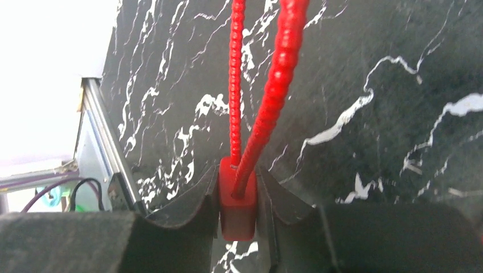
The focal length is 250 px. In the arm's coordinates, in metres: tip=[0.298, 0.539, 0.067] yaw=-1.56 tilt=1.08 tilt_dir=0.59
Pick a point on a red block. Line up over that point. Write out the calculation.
Red block: pixel (237, 209)
Going straight down, the gripper lands at: (279, 163)
Gap right in the image ≈ 0.027 m, after correcting for the viewing angle (in raw pixels, the point is left of the landing spot)
Gap up in the image ≈ -0.010 m
Image right, in the arm's axes = (cos(yaw), sin(yaw)) = (cos(-1.56), sin(-1.56)) = (0.011, -1.000)
Image up, in the arm's axes = (-sin(yaw), cos(yaw)) = (1.000, 0.011)
Move = gap right × image right + gap up × image up = 0.027 × (0.011, -1.000) + (-0.010) × (1.000, 0.011) = (-0.010, -0.027) m
Goal = tip + move = (0.298, 0.539) + (-0.010, -0.027) = (0.288, 0.512) m
Distance to move = √((-0.010)² + (-0.027)²) = 0.029 m
Lined up to begin with (within 0.02 m)? 0.029 ≥ 0.02, so no
